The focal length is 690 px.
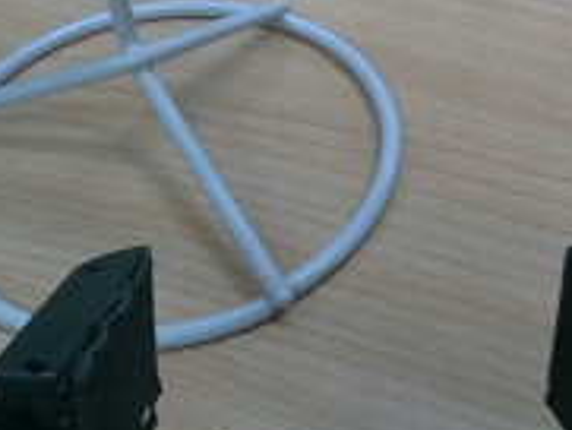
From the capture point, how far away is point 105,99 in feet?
0.710

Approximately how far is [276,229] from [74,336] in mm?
109

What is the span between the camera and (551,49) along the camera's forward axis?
0.222 meters

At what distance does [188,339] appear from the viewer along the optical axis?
156 mm

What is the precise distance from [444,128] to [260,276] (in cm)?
7.7

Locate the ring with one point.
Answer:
[165,169]

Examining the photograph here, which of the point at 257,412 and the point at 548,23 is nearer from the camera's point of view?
the point at 257,412

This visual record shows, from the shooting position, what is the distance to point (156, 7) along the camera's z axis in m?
0.240

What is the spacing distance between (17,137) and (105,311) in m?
0.144

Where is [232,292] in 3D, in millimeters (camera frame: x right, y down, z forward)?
(-13, 19, 167)

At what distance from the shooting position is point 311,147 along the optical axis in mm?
198

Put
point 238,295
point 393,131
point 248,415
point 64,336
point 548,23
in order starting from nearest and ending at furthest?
point 64,336 < point 248,415 < point 238,295 < point 393,131 < point 548,23

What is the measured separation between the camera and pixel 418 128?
201mm

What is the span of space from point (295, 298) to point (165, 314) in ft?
0.103

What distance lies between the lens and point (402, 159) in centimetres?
19.3

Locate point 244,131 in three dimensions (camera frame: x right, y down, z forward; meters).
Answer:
(-0.012, -0.024, 0.204)

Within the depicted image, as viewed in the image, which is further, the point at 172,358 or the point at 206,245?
the point at 206,245

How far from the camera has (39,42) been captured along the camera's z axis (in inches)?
9.10
